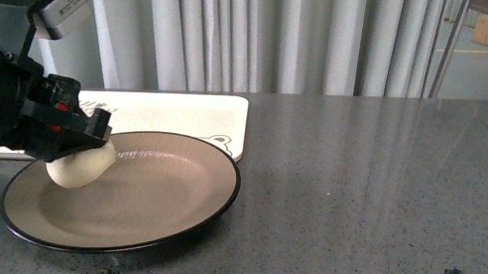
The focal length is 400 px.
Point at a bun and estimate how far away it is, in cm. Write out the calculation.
Pixel: (79, 167)
Edges: (52, 178), (116, 156)
Apparent span = sqrt((116 - 52)**2 + (178 - 156)**2) = 68 px
Real span ~ 5.9 cm
Distance = focal length * real span / apparent span = 400 * 5.9 / 68 = 34.7 cm
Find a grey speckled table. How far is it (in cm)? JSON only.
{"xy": [370, 205], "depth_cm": 44.4}
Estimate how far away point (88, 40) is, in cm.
80.1
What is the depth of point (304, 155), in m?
0.56
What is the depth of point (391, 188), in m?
0.48
